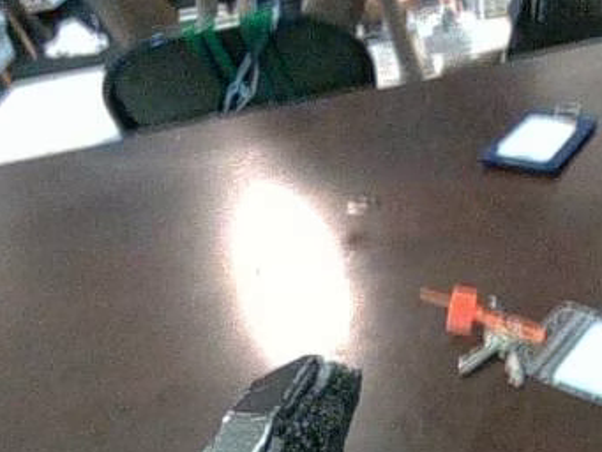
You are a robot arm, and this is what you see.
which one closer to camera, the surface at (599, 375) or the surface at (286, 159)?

The surface at (599, 375).

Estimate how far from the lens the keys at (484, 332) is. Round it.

41cm.

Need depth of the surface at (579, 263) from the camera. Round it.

45cm.

